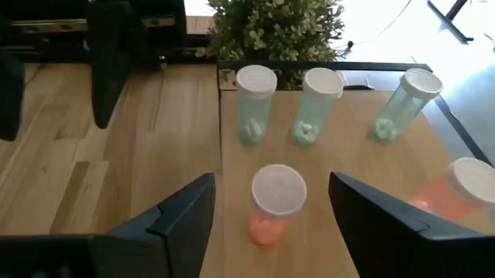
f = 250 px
[request] Which way should I push the pink bottle at (458, 194) to get it farther from the white cap at (257, 77): right or left, from the camera's view?
[reply] Right.
[request] If a gripper meant to grasp the rightmost of the pink bottle at (458, 194) or the white cap at (257, 77) in the image slipped onto the other one, which did it end up grasping?
[reply] The white cap.
